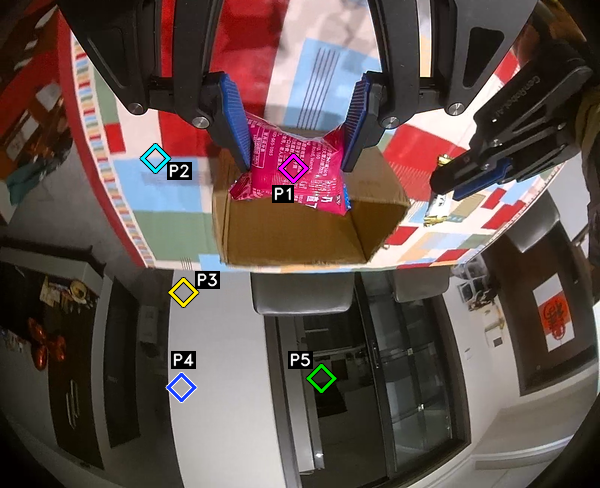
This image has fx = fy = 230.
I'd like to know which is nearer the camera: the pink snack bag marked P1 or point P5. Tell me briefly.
It's the pink snack bag marked P1.
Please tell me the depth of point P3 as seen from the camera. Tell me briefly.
Around 131.3 cm.
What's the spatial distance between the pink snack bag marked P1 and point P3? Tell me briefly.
147.4 cm
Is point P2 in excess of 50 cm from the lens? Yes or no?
No
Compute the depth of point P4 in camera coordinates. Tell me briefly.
It's 95.2 cm away.
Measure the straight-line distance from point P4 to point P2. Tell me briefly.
My estimate is 125.6 cm.
